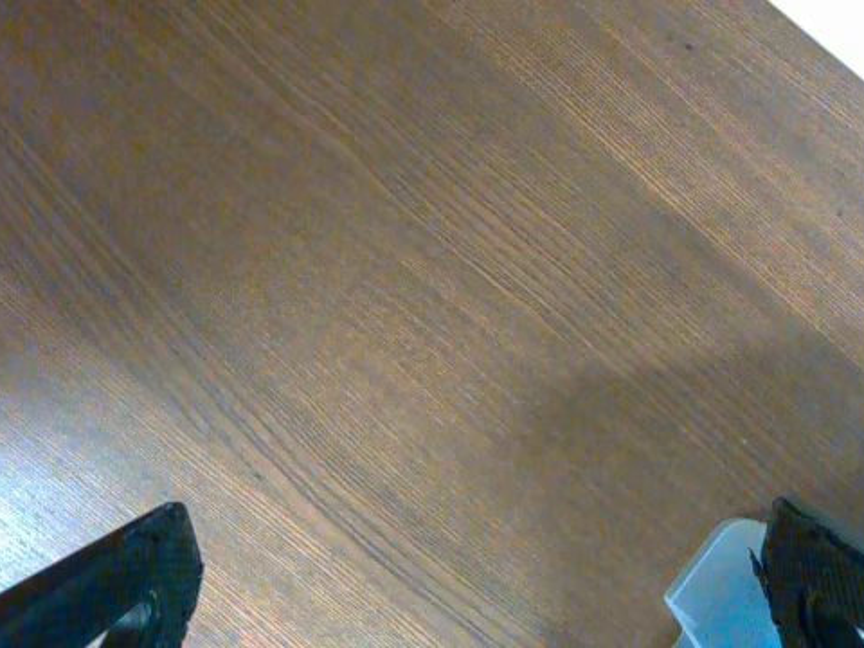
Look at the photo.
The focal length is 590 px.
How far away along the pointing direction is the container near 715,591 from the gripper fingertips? about 6.4 in
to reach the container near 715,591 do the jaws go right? yes
